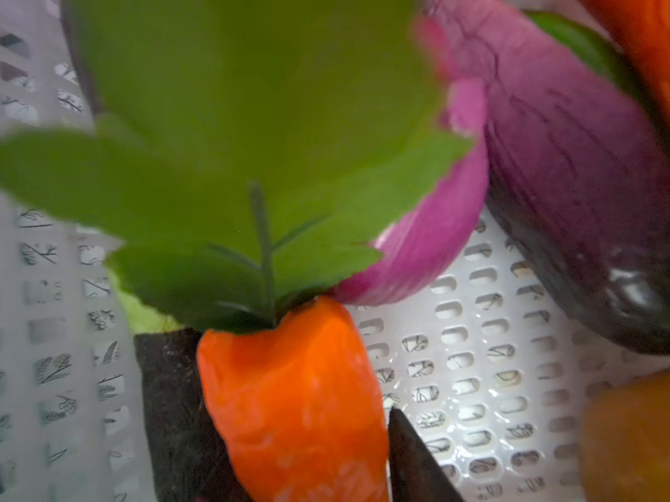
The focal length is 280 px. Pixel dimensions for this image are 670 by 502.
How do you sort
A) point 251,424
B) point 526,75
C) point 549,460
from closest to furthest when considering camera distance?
point 251,424 → point 526,75 → point 549,460

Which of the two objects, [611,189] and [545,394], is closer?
[611,189]

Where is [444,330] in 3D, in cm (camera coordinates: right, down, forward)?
(4.3, 3.0, 11.0)

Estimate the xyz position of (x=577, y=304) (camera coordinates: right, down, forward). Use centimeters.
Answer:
(7.2, 1.5, 8.5)

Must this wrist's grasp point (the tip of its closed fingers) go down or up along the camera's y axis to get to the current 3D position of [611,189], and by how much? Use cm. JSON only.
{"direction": "up", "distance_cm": 6.9}

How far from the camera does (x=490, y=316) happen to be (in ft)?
0.360

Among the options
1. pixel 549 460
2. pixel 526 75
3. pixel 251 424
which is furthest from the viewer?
pixel 549 460

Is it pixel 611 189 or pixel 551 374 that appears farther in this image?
pixel 551 374

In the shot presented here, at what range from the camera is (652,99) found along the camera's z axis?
7.9cm

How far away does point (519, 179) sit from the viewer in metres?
0.082

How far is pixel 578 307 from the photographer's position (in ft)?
0.278

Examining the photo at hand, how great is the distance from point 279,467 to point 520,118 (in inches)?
4.04

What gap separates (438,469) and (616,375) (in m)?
0.090

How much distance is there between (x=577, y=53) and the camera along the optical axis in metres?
0.083

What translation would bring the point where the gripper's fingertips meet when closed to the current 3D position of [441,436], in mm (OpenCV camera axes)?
(45, 13, 16)

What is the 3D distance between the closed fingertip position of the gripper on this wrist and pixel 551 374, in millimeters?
88

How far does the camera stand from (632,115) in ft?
0.244

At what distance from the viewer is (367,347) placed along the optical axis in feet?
0.365

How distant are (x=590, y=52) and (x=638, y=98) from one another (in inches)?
0.68

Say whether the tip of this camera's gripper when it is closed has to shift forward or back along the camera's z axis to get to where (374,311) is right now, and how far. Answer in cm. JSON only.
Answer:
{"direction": "forward", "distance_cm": 2.0}

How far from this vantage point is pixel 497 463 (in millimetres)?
106

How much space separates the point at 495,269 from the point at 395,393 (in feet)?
0.196

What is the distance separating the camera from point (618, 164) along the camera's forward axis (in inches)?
2.87

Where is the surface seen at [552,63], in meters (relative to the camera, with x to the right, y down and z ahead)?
(0.059, -0.047, 0.080)

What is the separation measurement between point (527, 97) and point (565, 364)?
0.091 m

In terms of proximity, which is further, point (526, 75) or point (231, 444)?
point (526, 75)
